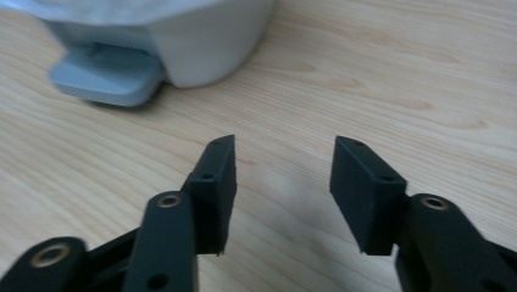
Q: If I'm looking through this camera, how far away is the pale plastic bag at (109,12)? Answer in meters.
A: It's about 0.138 m away.
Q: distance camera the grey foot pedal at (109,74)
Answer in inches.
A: 6.6 in or so.
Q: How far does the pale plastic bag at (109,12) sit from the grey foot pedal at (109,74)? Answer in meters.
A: 0.041 m or so.
